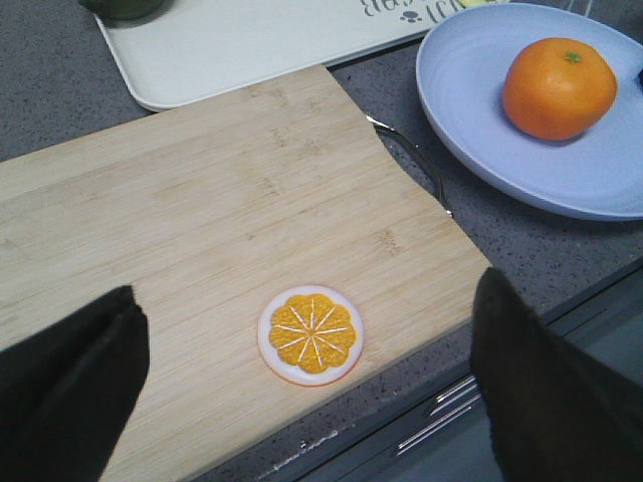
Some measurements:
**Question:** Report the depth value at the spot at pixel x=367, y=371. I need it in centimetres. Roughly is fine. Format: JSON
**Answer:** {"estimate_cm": 26}

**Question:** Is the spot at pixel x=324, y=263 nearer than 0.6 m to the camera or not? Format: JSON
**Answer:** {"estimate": true}

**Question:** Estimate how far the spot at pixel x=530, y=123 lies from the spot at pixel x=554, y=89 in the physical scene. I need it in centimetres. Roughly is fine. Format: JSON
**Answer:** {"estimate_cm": 3}

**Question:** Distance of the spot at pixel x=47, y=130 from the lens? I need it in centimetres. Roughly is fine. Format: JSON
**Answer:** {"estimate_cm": 38}

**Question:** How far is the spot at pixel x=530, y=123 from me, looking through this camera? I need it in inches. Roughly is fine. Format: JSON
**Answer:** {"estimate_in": 15}

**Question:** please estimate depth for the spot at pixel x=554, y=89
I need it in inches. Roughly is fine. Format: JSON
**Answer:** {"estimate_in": 14}

